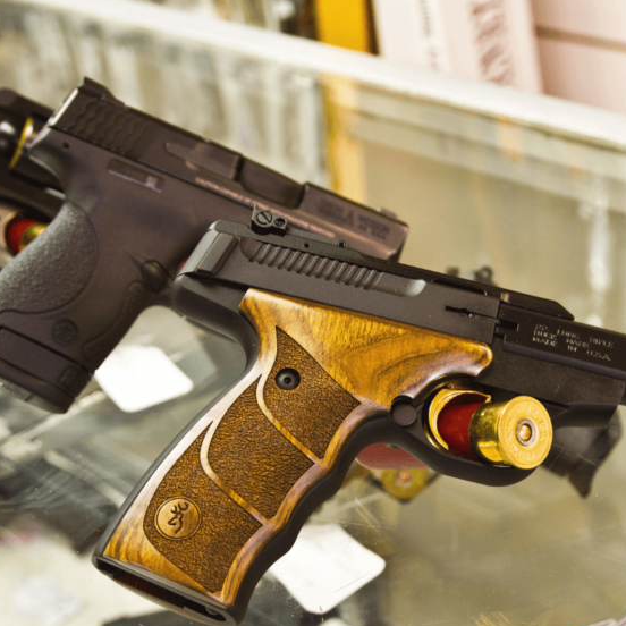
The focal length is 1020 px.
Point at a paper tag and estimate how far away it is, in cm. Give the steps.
Location: (326, 567)
Edge pixels: (276, 577), (382, 558)
Span in pixels = √((382 - 276)² + (577 - 558)²) = 108 px
Actual span ≈ 4.4 cm
Distance = focal length × actual span / span in pixels = 1020 × 4.4 / 108 = 41.6 cm
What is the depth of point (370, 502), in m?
0.431
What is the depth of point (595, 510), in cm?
42.5
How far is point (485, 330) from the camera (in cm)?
38.1
